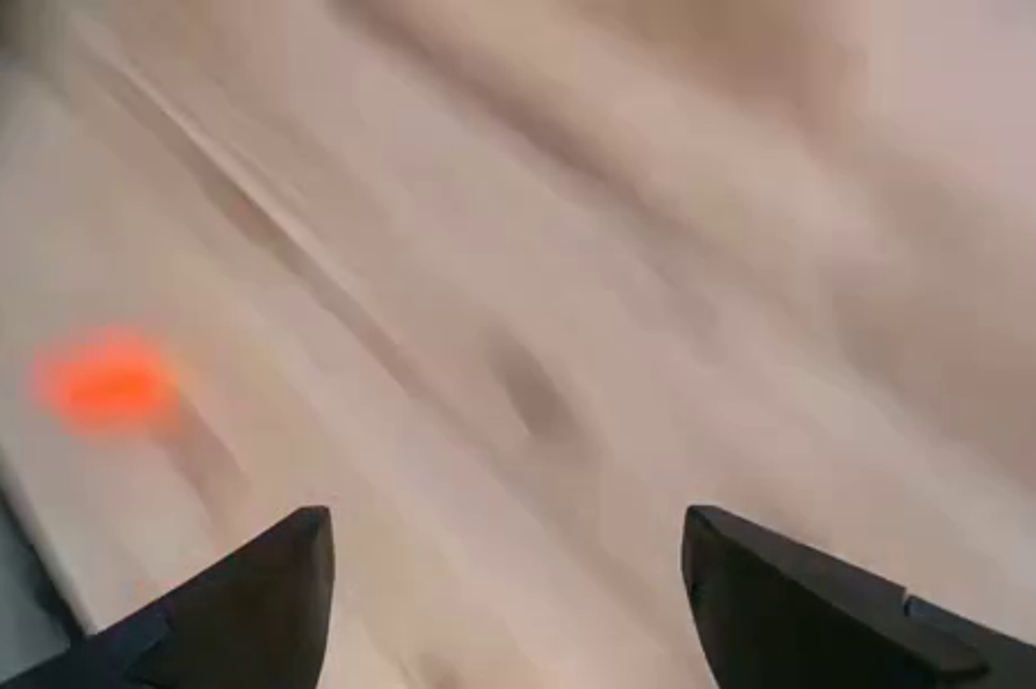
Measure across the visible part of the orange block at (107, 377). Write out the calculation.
Real size ≈ 5.7 cm
Edges: (107, 327), (107, 434)
Size in pixels = 434 - 327 = 107 px
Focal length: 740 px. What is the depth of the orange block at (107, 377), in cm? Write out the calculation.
Distance from the camera = focal length × real size / size in pixels = 740 × 5.7 / 107 = 39.4 cm
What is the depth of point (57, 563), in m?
0.401
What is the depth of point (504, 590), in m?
0.265
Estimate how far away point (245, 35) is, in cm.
35.6
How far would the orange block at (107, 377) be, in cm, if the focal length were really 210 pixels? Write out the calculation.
Distance from the camera = focal length × real size / size in pixels = 210 × 5.7 / 107 = 11.2 cm
